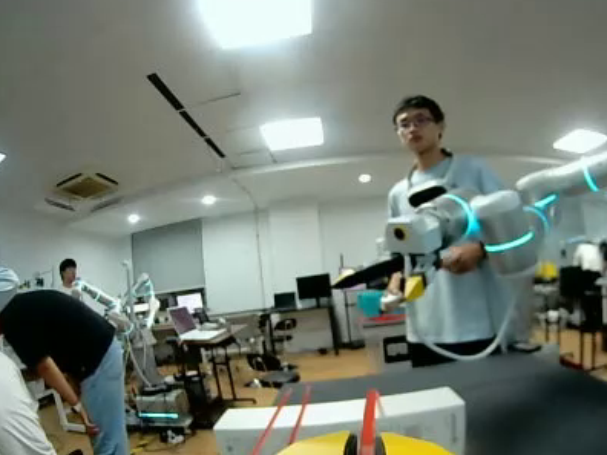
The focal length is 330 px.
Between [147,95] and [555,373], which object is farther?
[147,95]

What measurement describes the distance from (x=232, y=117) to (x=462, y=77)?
2030 millimetres

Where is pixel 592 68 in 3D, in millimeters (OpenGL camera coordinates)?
(2279, 1593, -1718)

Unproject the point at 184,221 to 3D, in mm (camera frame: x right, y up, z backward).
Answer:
(-2051, 176, -5363)

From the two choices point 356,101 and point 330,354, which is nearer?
point 356,101

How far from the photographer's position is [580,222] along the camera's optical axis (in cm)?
400.1

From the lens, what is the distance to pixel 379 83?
253.5cm

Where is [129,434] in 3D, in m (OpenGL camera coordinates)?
(-1.581, -1.575, -2.043)

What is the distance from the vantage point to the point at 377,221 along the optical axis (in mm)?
4669

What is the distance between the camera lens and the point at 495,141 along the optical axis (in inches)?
138.67

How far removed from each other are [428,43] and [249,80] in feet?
4.405

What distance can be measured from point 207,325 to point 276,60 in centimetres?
222.2

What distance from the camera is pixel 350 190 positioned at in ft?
15.670

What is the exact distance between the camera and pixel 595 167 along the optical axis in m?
0.580

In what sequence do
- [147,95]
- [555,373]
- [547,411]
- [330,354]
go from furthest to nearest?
1. [330,354]
2. [147,95]
3. [555,373]
4. [547,411]

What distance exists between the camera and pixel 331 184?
15.349 ft

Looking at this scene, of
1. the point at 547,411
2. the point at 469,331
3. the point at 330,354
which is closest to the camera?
the point at 547,411

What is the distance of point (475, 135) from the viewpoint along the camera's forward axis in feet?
11.190

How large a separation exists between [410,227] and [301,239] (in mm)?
4317

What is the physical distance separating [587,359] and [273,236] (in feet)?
14.394

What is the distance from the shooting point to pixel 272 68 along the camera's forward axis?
2247 millimetres

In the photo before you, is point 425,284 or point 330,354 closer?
point 425,284

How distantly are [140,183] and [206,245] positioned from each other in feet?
5.507
